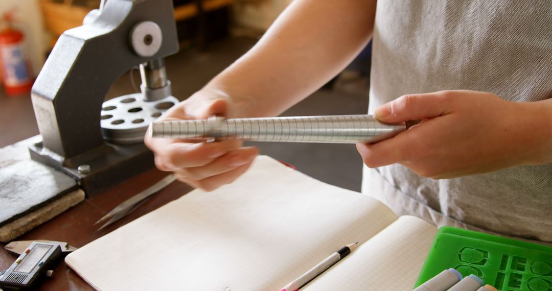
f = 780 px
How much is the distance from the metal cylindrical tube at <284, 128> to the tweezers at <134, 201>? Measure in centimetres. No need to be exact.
Just about 30 cm.
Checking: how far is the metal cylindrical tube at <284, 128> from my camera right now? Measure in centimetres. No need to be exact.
The camera is 81 cm from the metal cylindrical tube at <284, 128>.
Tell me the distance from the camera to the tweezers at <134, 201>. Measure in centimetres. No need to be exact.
101 cm or so.
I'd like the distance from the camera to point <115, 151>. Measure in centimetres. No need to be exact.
It's about 109 cm away.
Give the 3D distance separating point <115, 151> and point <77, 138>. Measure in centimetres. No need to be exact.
Around 6 cm, point to point.
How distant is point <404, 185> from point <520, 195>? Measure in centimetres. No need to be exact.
Straight line: 17 cm.
